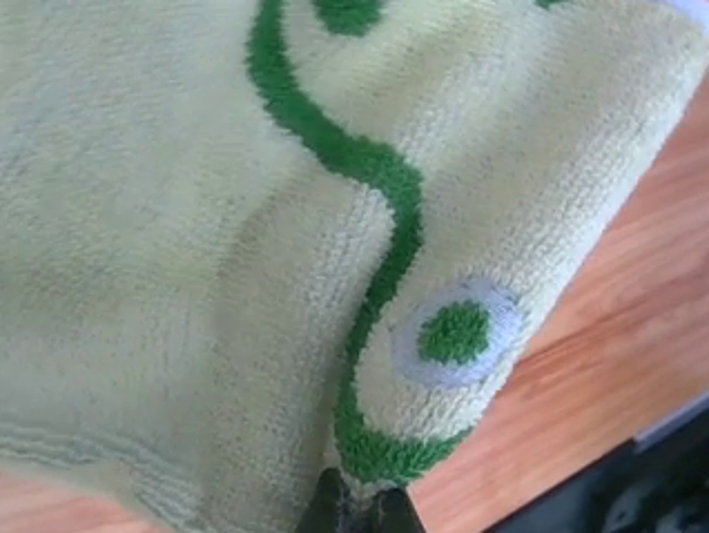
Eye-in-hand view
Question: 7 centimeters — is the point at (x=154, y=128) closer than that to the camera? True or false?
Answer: False

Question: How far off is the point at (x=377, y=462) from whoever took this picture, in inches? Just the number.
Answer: 5.2

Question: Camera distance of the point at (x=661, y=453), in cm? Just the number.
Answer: 35.2

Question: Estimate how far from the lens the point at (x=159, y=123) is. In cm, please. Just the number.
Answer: 13.1

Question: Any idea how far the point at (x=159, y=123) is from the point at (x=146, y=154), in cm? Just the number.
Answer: 0.5

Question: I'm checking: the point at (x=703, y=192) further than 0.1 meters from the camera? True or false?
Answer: True

